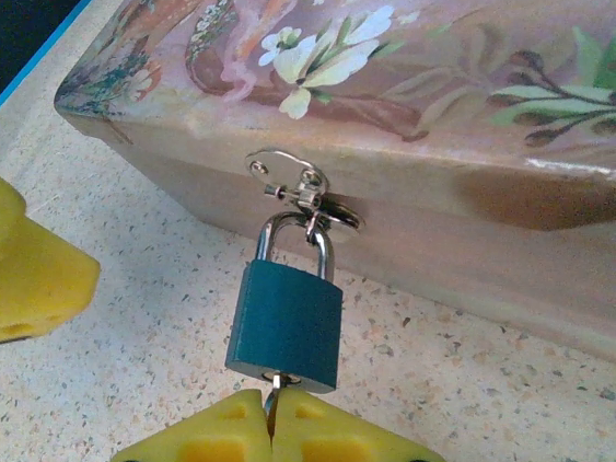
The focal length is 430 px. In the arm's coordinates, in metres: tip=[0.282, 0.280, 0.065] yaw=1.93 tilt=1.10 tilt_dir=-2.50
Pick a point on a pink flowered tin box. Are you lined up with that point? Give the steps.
Pink flowered tin box: at (408, 76)
Where the gripper would land if lowered vertically: (359, 448)
Error right in the image ≈ 0.046 m
Error up in the image ≈ 0.050 m
Image right, in the arm's axes = (cos(yaw), sin(yaw)) = (cos(1.93), sin(1.93)) = (-0.352, 0.936)
Image up, in the arm's axes = (-sin(yaw), cos(yaw)) = (-0.936, -0.352)
Move = error right × image right + error up × image up = 0.046 × (-0.352, 0.936) + 0.050 × (-0.936, -0.352) = (-0.063, 0.025) m
Goal = tip + move = (0.282, 0.280) + (-0.063, 0.025) = (0.219, 0.305) m
Length of the move = √((-0.063)² + 0.025²) = 0.068 m
Lined up (within 0.02 m)? 0.068 ≥ 0.02, so no
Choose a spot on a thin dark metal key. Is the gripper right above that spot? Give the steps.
Thin dark metal key: at (272, 391)
Where the gripper would land if lowered vertically: (359, 448)
Error right in the image ≈ 0.002 m
Error up in the image ≈ 0.003 m
Image right, in the arm's axes = (cos(yaw), sin(yaw)) = (cos(1.93), sin(1.93)) = (-0.352, 0.936)
Image up, in the arm's axes = (-sin(yaw), cos(yaw)) = (-0.936, -0.352)
Move = error right × image right + error up × image up = 0.002 × (-0.352, 0.936) + 0.003 × (-0.936, -0.352) = (-0.004, 0.001) m
Goal = tip + move = (0.282, 0.280) + (-0.004, 0.001) = (0.278, 0.281) m
Length of the move = √((-0.004)² + 0.001²) = 0.004 m
Lined up (within 0.02 m)? 0.004 < 0.02, so yes
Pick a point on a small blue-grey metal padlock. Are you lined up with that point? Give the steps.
Small blue-grey metal padlock: at (285, 327)
Where the gripper would land if lowered vertically: (359, 448)
Error right in the image ≈ 0.008 m (measured parallel to the ground, though from here the point appears left of the landing spot)
Error up in the image ≈ 0.015 m
Image right, in the arm's axes = (cos(yaw), sin(yaw)) = (cos(1.93), sin(1.93)) = (-0.352, 0.936)
Image up, in the arm's axes = (-sin(yaw), cos(yaw)) = (-0.936, -0.352)
Move = error right × image right + error up × image up = 0.008 × (-0.352, 0.936) + 0.015 × (-0.936, -0.352) = (-0.017, 0.002) m
Goal = tip + move = (0.282, 0.280) + (-0.017, 0.002) = (0.265, 0.282) m
Length of the move = √((-0.017)² + 0.002²) = 0.017 m
Lined up (within 0.02 m)? 0.017 < 0.02, so yes
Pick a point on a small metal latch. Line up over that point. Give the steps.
Small metal latch: at (293, 187)
Where the gripper would land if lowered vertically: (359, 448)
Error right in the image ≈ 0.014 m (measured parallel to the ground, though from here the point appears left of the landing spot)
Error up in the image ≈ 0.048 m
Image right, in the arm's axes = (cos(yaw), sin(yaw)) = (cos(1.93), sin(1.93)) = (-0.352, 0.936)
Image up, in the arm's axes = (-sin(yaw), cos(yaw)) = (-0.936, -0.352)
Move = error right × image right + error up × image up = 0.014 × (-0.352, 0.936) + 0.048 × (-0.936, -0.352) = (-0.050, -0.004) m
Goal = tip + move = (0.282, 0.280) + (-0.050, -0.004) = (0.232, 0.276) m
Length of the move = √((-0.050)² + (-0.004)²) = 0.050 m
Lined up before moving (within 0.02 m)? 0.050 ≥ 0.02, so no
